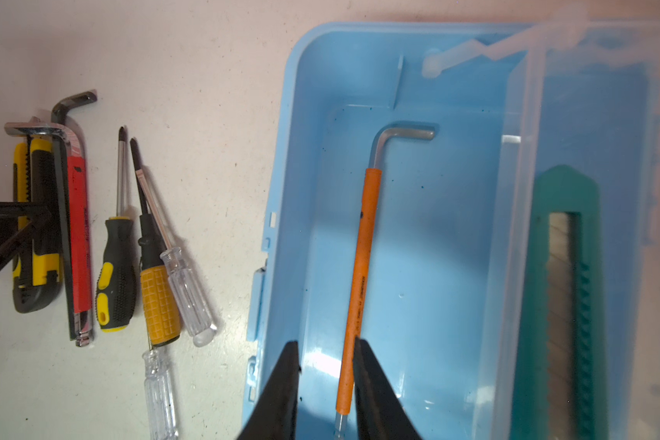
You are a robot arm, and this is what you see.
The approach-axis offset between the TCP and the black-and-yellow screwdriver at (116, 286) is 9 cm.
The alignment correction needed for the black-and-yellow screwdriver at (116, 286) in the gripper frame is 16 cm to the left and 5 cm down.
